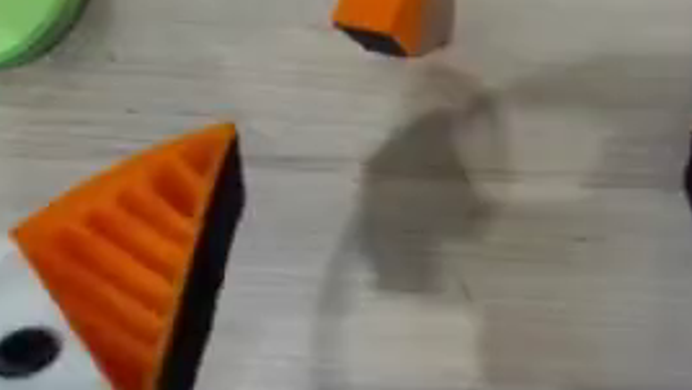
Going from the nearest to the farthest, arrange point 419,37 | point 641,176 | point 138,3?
1. point 419,37
2. point 641,176
3. point 138,3

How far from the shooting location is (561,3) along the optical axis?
1.234 feet

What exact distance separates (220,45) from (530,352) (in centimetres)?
18.0

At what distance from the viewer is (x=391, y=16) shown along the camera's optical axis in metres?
0.30

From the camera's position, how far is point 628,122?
375mm

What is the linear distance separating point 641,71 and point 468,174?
8.3 centimetres

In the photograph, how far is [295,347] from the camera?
400mm

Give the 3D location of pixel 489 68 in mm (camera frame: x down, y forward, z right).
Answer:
(-52, 382, 59)

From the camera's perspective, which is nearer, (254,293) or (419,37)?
(419,37)

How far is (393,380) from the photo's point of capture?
395mm

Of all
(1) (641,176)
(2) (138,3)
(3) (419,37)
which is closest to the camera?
(3) (419,37)

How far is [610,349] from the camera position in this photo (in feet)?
1.25

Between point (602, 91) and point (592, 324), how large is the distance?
9.5cm

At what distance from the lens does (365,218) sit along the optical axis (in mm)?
393

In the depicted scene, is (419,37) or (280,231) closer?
(419,37)

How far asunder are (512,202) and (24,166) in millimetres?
204

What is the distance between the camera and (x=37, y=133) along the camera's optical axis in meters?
0.41

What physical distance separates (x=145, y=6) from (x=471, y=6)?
5.37 inches

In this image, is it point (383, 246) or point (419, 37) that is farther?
point (383, 246)

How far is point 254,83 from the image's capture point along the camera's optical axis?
39.7 centimetres

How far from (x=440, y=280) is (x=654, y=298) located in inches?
3.43

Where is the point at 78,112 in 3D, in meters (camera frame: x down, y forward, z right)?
(-0.035, 0.409, -0.111)

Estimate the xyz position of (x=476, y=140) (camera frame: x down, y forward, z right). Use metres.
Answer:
(-0.022, 0.384, 0.054)
